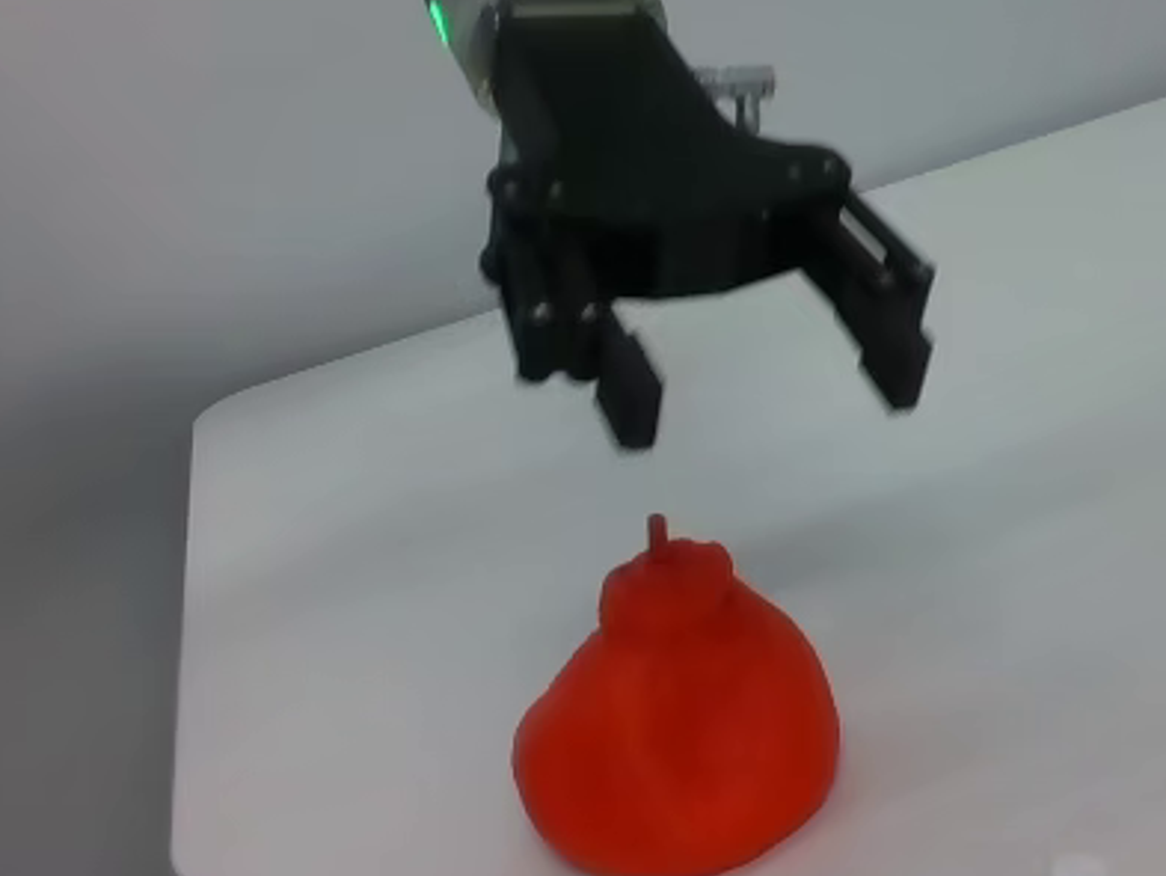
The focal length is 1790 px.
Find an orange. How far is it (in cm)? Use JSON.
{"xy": [674, 737], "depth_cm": 44.5}
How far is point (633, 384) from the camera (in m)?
0.409
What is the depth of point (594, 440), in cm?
73.1
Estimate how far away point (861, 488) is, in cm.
64.0
